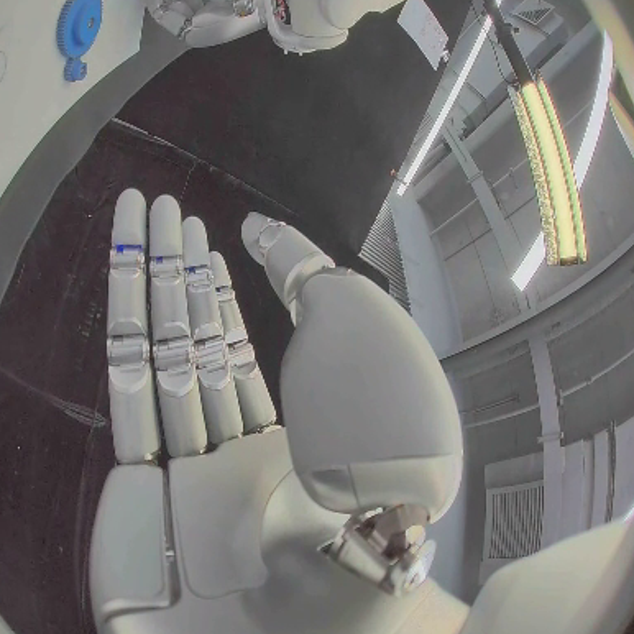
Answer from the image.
camera depth of pixel x=265, y=352: 29.8 inches
range pixel x=235, y=192 to pixel x=431, y=237: 104.4 inches
straight-line distance pixel x=291, y=192 to pixel x=265, y=352: 23.1 inches
depth of pixel x=291, y=192: 37.0 inches
pixel x=151, y=124 → pixel x=122, y=89 length: 25.5 inches
pixel x=122, y=89 depth (from camera): 6.8 inches
more distant of pixel x=431, y=237 / pixel x=151, y=124: Pixel x=431, y=237
